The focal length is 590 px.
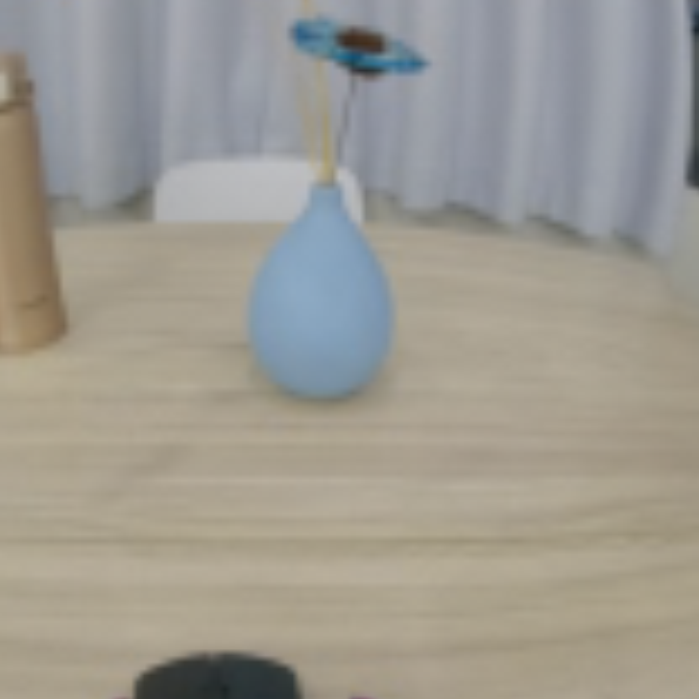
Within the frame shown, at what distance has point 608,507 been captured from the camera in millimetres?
306

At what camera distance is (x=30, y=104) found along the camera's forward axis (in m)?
0.322

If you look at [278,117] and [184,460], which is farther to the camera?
[278,117]

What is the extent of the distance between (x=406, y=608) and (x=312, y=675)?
0.174ft

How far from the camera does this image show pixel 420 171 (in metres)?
1.012

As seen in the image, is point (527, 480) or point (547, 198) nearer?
point (527, 480)

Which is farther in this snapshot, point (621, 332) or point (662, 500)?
point (621, 332)

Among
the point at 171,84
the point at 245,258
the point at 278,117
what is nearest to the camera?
the point at 245,258

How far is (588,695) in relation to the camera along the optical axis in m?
0.198

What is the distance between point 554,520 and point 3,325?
375mm

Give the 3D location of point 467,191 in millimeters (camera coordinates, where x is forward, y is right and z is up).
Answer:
(1100, 233, 312)

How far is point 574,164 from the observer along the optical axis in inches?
43.69

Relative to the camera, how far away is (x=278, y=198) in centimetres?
99.9

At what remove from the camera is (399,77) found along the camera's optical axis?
988 mm

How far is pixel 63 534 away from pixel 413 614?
162mm

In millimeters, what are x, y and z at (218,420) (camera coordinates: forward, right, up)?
(329, -74, -39)

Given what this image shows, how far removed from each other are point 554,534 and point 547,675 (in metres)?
0.086

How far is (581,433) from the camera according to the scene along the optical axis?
0.366 meters

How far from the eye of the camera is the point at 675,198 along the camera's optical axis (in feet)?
3.671

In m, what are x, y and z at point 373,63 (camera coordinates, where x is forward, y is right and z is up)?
(0.251, 0.016, 0.135)

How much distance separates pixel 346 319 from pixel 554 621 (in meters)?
0.185

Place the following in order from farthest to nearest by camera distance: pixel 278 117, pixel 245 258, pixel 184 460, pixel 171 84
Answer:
pixel 278 117 → pixel 171 84 → pixel 245 258 → pixel 184 460

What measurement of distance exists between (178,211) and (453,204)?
545 mm
